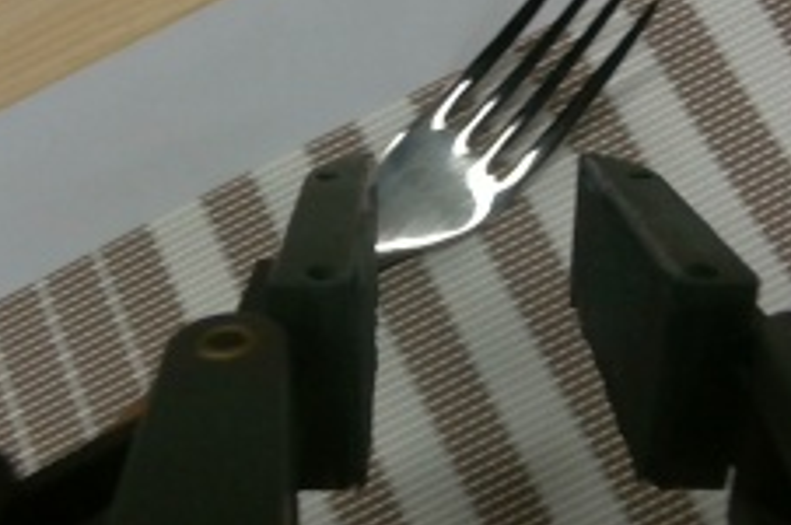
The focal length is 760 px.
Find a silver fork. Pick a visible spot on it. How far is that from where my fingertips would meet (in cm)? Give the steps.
Where the fingertips would meet: at (481, 215), depth ≈ 11.4 cm
Silver fork: at (449, 173), depth ≈ 14.5 cm
Forward = object depth - fingertip depth = 14.5 - 11.4 = 3.1 cm
Right of the fingertips ≈ -0.3 cm
Down from the fingertips ≈ -0.6 cm
Distance = √(forward² + right² + down²) = √(3.1² + (-0.3)² + (-0.6)²) = 3.2 cm
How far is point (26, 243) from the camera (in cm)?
15.1
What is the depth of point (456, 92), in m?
0.15
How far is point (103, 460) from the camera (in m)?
0.06
